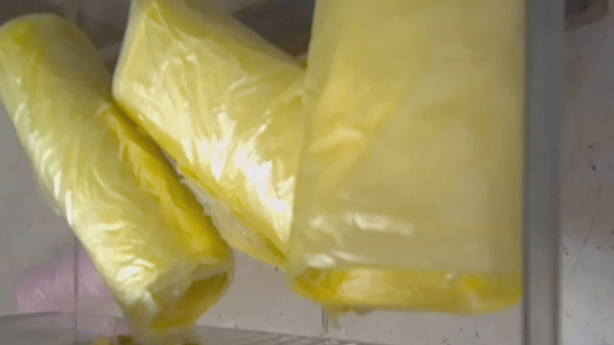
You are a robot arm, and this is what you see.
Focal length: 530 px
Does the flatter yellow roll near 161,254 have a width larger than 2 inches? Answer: No
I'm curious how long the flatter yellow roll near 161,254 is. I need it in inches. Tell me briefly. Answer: Best guess, 4.1 inches.
